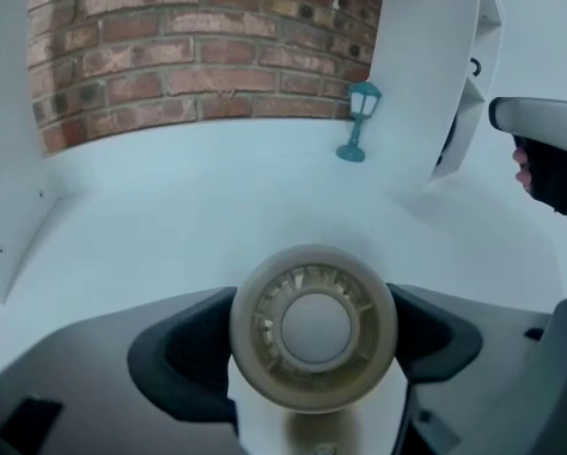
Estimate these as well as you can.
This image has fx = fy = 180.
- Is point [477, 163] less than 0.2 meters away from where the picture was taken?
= No.
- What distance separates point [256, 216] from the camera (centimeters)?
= 25.5
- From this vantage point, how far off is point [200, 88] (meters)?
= 0.305
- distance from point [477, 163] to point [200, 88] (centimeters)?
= 84.2
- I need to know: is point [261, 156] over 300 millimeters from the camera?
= Yes.
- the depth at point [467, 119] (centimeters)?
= 31.2
